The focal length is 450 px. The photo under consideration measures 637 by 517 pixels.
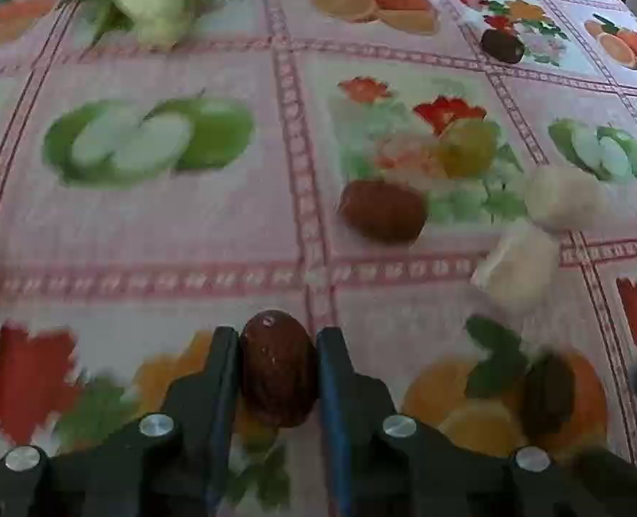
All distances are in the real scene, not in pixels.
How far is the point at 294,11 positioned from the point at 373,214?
0.144 meters

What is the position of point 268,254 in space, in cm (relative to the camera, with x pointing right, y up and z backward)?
(-1.6, 0.1, -14.5)

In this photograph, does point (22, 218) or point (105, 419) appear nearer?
point (105, 419)

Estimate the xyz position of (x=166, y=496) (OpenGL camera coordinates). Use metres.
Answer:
(-0.025, -0.042, -0.066)

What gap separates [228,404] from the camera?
0.090 meters

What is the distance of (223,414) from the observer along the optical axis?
8.5cm

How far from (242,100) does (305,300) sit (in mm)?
91

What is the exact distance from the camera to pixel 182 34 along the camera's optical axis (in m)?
0.178

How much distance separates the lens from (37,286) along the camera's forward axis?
0.124 m

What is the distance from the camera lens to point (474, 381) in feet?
0.449

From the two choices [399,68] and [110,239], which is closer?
[110,239]

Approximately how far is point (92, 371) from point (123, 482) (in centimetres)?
6.5

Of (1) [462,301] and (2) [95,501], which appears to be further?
(1) [462,301]

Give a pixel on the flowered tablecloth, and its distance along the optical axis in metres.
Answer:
(152,249), 0.138 metres

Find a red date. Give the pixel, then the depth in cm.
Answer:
(280,377), 10.7 cm

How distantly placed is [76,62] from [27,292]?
12.0cm

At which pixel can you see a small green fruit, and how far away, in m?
(470, 146), 0.165 m

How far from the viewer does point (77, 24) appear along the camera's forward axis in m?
0.190

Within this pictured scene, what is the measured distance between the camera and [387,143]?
0.584 feet

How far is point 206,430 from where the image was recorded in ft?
0.260
